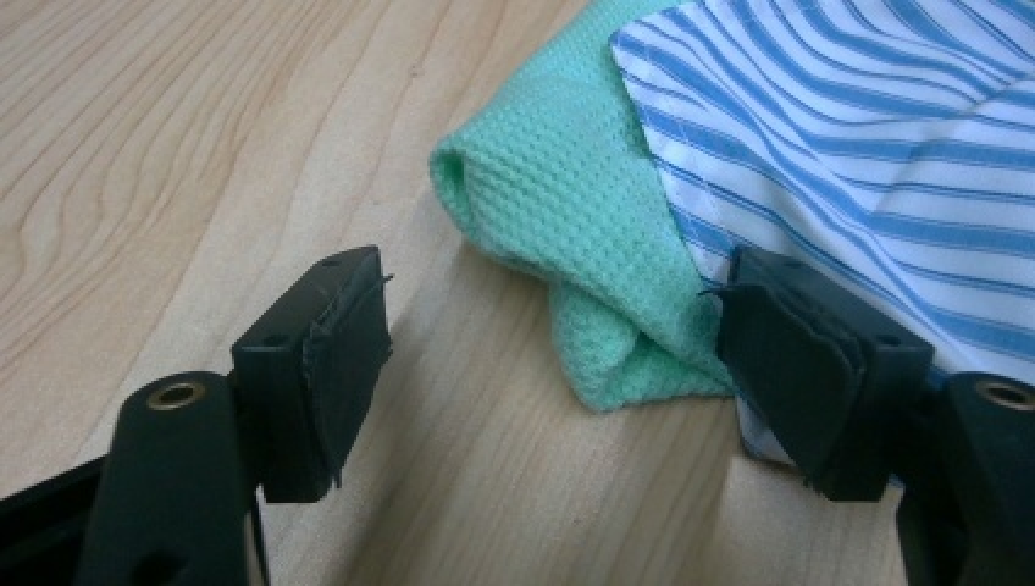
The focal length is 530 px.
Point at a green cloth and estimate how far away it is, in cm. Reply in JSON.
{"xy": [574, 230], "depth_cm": 8.5}
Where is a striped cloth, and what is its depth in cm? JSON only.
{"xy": [855, 147], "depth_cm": 11.1}
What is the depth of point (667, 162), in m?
0.095
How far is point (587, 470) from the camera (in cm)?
9.7
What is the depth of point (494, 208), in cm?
8.7
